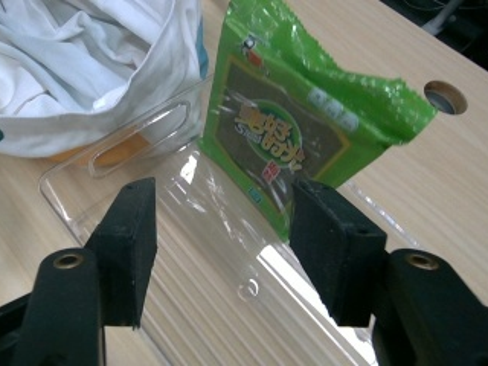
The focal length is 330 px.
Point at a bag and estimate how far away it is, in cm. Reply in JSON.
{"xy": [16, 78], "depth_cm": 30.5}
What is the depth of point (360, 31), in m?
0.40
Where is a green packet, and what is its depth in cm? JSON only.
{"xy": [305, 118], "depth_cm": 18.0}
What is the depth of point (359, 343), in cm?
24.3
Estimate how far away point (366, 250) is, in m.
0.07
